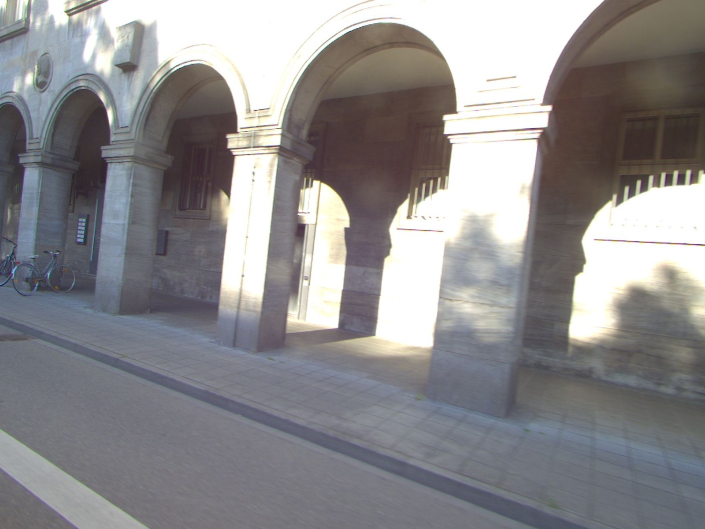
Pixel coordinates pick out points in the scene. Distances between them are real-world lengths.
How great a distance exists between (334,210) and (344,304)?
2.13 m

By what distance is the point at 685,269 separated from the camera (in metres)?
7.03

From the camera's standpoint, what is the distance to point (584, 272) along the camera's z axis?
767 centimetres

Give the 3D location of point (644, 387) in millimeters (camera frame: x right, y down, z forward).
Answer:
(4616, 1880, 7109)

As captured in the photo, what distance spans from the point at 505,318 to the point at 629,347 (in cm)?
369

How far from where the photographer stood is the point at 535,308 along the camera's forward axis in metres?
7.99

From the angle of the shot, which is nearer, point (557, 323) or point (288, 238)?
point (288, 238)

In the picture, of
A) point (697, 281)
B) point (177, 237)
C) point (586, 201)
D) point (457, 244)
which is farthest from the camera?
point (177, 237)

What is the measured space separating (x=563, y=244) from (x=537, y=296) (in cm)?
96

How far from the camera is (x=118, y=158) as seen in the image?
8.56 meters

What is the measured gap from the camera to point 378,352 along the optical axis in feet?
25.1

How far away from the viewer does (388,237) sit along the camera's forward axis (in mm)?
9460

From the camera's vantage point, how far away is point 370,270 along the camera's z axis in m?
9.62

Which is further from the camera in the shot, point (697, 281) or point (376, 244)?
point (376, 244)

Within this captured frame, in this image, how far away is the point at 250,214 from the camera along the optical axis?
6.85 m

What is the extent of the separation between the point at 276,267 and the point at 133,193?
12.5ft

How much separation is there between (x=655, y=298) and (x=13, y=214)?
73.1ft

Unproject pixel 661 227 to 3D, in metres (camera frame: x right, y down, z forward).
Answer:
(4.91, -0.57, 7.24)

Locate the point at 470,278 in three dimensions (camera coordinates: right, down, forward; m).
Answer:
(1.36, 0.16, 5.13)

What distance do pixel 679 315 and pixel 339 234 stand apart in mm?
6333

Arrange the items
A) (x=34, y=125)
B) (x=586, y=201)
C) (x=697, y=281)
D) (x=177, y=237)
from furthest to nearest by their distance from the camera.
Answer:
(x=177, y=237) → (x=34, y=125) → (x=586, y=201) → (x=697, y=281)

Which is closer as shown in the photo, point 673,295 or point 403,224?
point 673,295

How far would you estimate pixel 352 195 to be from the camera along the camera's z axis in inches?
393
